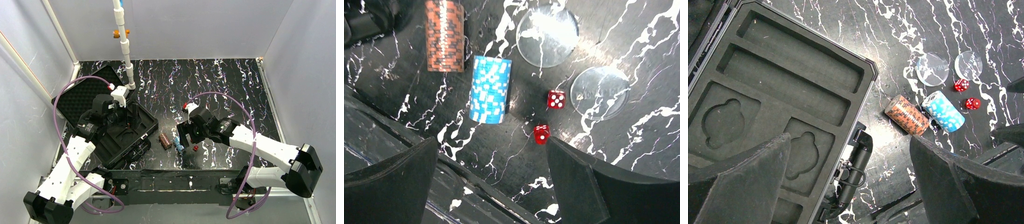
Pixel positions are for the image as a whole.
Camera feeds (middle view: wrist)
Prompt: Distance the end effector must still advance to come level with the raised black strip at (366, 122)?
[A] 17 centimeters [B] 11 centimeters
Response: [B]

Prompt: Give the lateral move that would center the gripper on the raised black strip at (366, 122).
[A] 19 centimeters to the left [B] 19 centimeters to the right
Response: [A]

